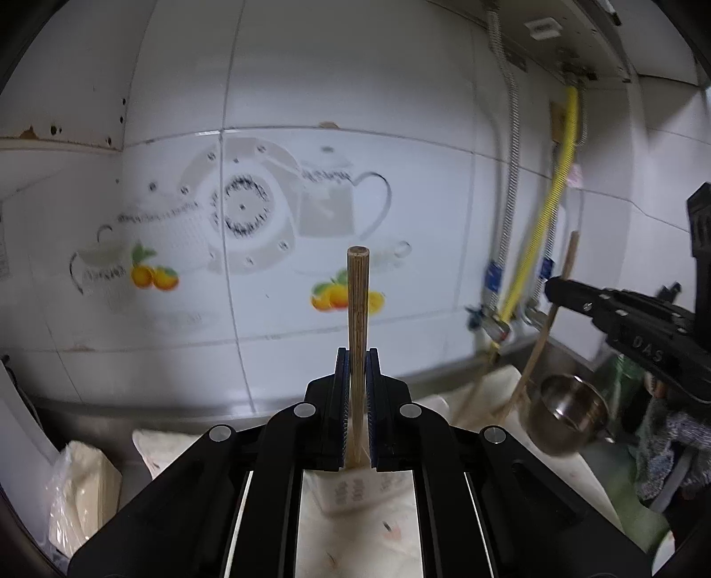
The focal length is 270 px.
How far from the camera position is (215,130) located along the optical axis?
0.225m

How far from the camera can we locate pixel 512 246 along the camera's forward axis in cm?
43.0

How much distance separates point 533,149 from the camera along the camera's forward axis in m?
0.374

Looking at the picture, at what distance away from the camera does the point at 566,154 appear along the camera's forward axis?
0.289 metres

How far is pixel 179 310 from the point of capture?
0.279m

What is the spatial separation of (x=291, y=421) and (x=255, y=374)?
31.1cm

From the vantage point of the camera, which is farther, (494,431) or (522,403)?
(522,403)

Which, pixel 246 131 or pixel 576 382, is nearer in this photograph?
pixel 246 131

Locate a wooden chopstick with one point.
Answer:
(357, 338)

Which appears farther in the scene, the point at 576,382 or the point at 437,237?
the point at 576,382

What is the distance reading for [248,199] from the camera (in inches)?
10.51

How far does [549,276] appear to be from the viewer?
421 millimetres

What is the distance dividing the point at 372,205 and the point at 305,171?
91 mm

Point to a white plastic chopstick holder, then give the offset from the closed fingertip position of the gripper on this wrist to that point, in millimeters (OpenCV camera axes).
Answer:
[351, 491], offset (-8, 214, 135)

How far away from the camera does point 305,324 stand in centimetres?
34.6

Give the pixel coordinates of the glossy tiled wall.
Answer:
(267,89)

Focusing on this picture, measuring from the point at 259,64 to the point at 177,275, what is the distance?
0.256m

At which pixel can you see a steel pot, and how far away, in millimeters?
[571,411], 417 millimeters

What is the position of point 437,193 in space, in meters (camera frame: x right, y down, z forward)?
(0.107, -0.126, 0.343)

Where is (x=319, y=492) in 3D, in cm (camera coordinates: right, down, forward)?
(-4.6, 24.6, 25.8)

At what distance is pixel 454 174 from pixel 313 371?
34.2 cm
